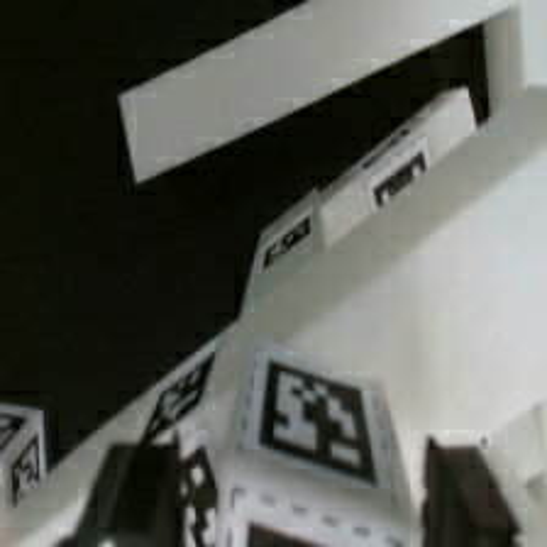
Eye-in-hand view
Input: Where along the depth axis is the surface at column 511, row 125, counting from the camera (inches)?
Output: 3.7
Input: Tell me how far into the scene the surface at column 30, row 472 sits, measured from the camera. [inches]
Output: 8.0
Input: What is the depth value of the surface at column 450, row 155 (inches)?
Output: 4.0
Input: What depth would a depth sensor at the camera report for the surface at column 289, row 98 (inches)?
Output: 5.7
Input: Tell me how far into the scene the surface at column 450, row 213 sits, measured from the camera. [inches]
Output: 3.4
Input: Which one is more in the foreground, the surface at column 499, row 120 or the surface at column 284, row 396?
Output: surface at column 284, row 396
